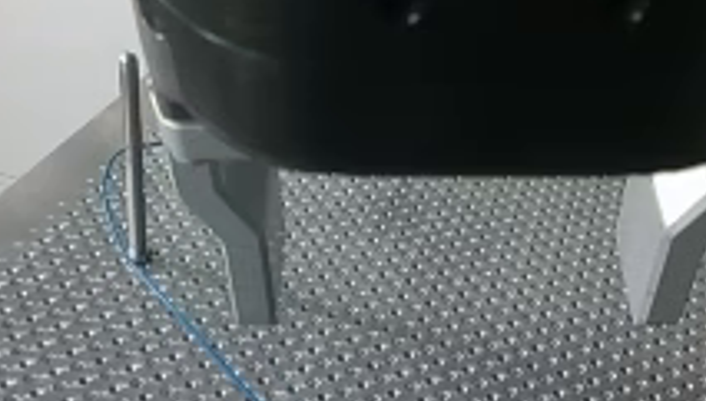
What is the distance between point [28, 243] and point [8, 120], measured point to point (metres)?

1.277 metres

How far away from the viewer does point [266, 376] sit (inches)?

24.8 inches

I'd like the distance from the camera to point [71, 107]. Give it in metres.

1.864 metres

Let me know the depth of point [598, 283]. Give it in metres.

0.745 metres

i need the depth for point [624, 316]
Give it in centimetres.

71.2 centimetres

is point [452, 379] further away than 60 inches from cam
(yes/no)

no

